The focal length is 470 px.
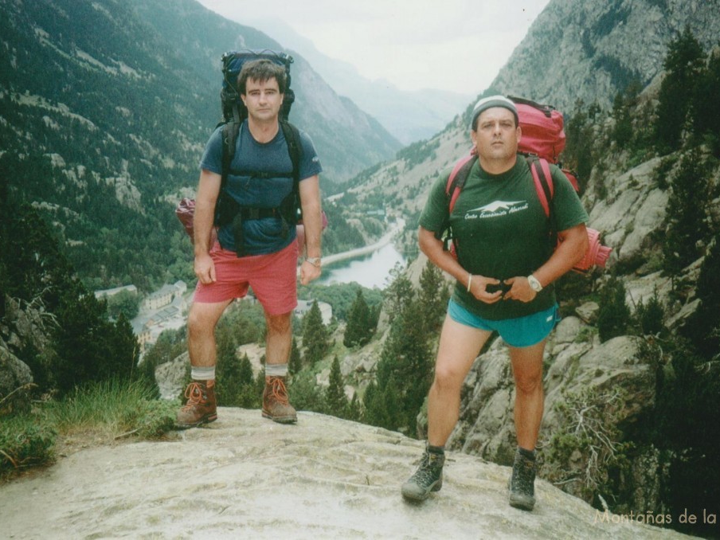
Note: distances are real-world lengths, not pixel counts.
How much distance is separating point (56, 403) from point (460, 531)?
3295 millimetres

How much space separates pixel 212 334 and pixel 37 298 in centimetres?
2963

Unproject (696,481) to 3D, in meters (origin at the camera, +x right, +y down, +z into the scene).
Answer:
(4.15, 2.61, 5.84)

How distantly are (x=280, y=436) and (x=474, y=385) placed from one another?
48.6 feet

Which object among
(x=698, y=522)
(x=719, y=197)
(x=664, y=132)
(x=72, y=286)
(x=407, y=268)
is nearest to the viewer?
(x=698, y=522)

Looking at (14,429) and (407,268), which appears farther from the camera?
(407,268)

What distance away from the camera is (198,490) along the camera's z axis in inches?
110

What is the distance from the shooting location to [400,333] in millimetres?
37958

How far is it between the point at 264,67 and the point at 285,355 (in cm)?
226

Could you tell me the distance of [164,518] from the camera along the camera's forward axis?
249 centimetres

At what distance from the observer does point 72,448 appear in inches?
136

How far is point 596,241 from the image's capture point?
120 inches

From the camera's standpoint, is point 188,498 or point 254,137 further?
point 254,137

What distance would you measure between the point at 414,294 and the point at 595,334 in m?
33.5

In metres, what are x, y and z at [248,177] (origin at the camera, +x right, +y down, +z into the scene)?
(-0.82, -0.68, 3.49)

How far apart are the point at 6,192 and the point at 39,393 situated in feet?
99.7

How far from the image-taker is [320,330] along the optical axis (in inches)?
2145

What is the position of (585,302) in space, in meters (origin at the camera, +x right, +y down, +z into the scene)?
(9.14, 1.31, 19.25)

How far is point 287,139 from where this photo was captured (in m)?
3.58

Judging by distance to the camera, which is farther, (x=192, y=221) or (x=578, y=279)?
(x=578, y=279)

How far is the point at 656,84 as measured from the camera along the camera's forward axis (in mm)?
39602

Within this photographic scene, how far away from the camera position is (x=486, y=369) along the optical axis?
16969mm

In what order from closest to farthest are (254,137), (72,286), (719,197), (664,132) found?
(254,137), (719,197), (664,132), (72,286)
